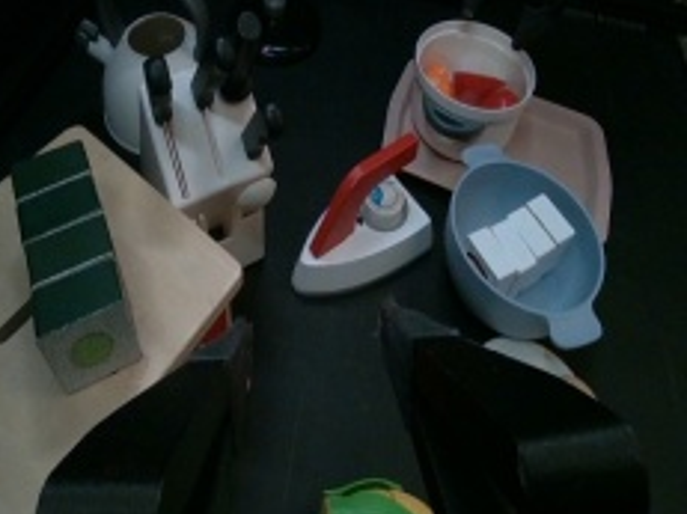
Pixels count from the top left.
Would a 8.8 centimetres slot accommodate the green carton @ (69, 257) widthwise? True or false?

true

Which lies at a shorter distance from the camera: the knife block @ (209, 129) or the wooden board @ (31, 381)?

the wooden board

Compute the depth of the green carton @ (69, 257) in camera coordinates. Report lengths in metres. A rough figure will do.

0.26 metres

